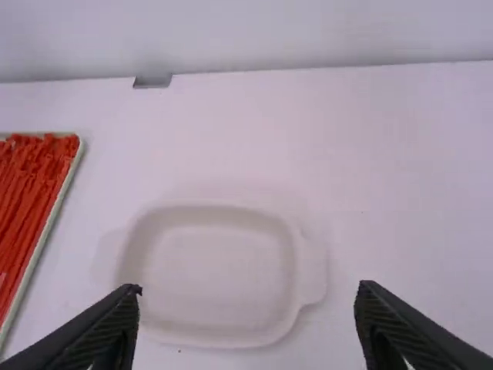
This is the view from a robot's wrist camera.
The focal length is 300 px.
> On which side, left or right, of the fingers is the white dish at pixel (219, 263)?
Left
> Approach-axis distance from fingertips to the white dish at pixel (219, 263), please.
19.6cm
